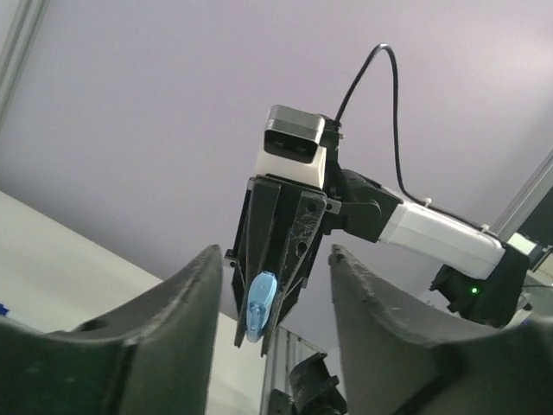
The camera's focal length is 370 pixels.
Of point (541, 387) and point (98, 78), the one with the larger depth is point (98, 78).
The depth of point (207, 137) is 30 in.
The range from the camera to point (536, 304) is 36 in.
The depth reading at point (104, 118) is 30 in.
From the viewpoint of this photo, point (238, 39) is 28 in away.
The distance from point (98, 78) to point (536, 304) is 45 in.
